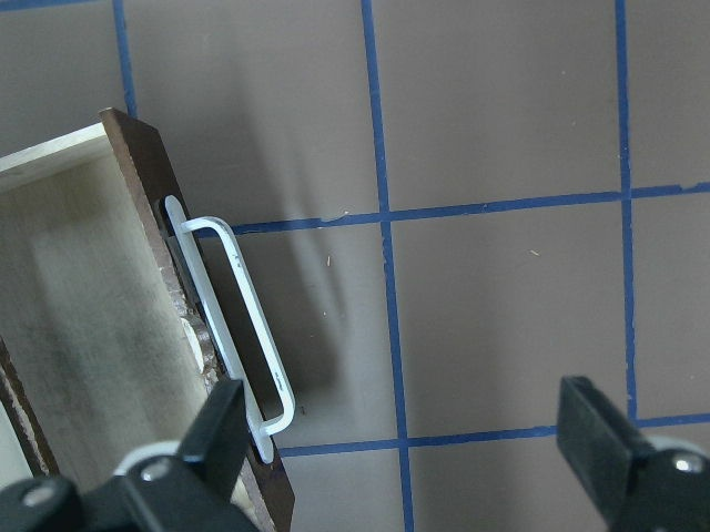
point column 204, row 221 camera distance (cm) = 35.4
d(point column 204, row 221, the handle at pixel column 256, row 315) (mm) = 74
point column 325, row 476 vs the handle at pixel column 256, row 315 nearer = handle at pixel column 256, row 315
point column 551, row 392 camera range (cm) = 52.8
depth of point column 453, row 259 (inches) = 20.2
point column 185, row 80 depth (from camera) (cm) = 49.3
